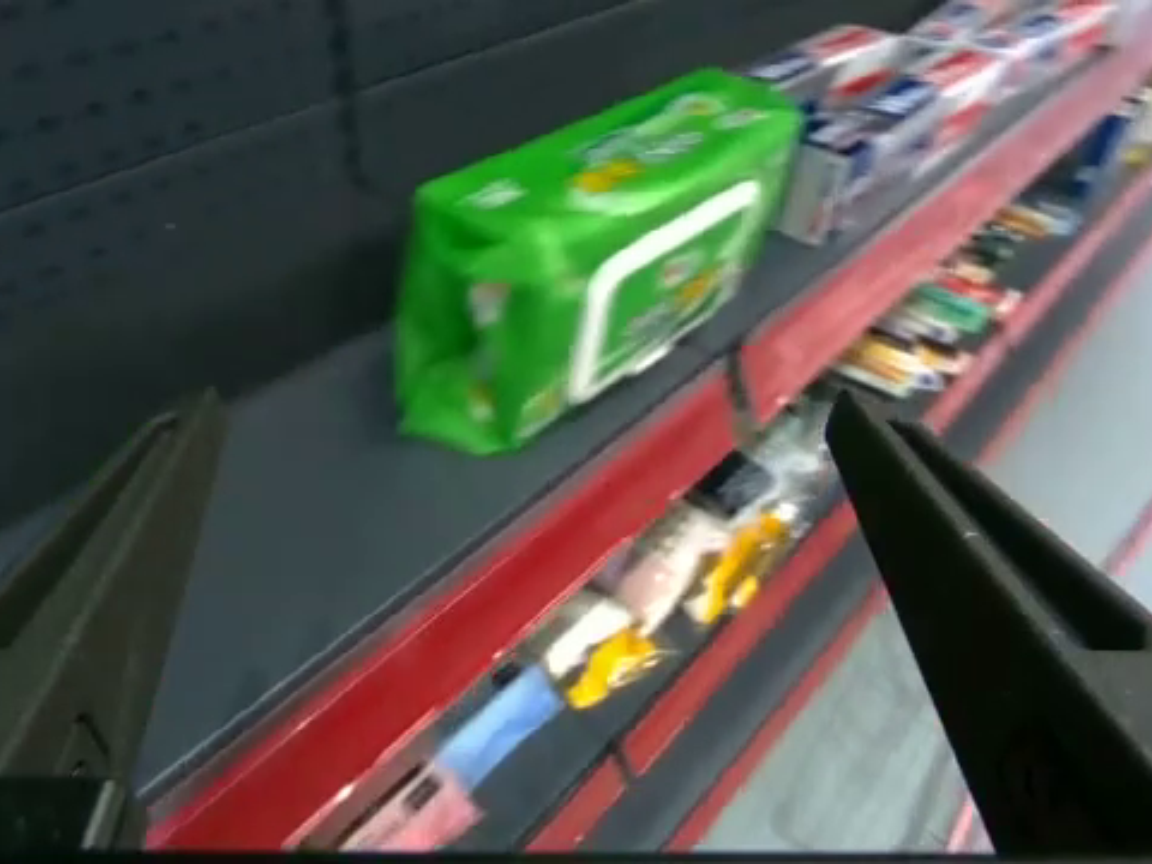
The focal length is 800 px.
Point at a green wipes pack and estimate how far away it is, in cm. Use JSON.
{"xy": [594, 253], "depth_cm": 28.3}
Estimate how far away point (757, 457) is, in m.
0.769
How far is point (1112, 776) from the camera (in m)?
0.070
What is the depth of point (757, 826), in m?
1.074
